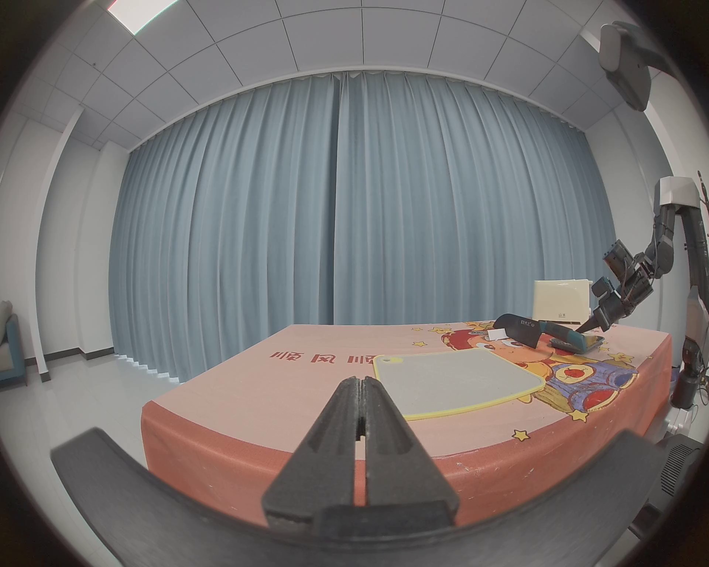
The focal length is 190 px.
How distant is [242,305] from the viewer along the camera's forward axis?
121.8 centimetres

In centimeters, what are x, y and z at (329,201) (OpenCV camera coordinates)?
(-15.8, -53.1, 117.6)

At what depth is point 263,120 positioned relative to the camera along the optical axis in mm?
1190

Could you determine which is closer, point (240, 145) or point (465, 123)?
point (465, 123)

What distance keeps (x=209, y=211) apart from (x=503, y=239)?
2.189 metres

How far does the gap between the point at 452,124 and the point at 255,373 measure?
1.878m

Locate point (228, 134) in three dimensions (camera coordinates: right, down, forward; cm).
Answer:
(-112.2, -133.2, 124.7)

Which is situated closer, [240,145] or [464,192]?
[464,192]

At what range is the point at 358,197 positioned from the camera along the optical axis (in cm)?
116.6

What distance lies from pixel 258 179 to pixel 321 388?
1.475m

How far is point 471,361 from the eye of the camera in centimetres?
31.1

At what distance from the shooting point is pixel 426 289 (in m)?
1.135

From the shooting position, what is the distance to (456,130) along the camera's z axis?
1.120m

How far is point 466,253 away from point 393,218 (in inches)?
20.51

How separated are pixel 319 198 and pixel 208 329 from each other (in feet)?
4.174

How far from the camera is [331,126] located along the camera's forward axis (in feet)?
3.851

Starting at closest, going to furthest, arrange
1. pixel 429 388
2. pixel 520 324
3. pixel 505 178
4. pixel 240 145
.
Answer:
pixel 429 388 < pixel 520 324 < pixel 505 178 < pixel 240 145

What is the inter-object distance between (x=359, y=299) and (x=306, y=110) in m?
1.515

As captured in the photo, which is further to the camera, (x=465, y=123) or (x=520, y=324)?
(x=465, y=123)

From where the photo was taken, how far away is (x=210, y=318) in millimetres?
1237

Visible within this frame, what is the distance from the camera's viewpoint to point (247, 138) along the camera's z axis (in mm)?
1226

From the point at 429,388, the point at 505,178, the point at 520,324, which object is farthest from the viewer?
the point at 505,178

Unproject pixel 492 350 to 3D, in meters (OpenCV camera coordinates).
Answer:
(0.310, 0.149, 0.359)
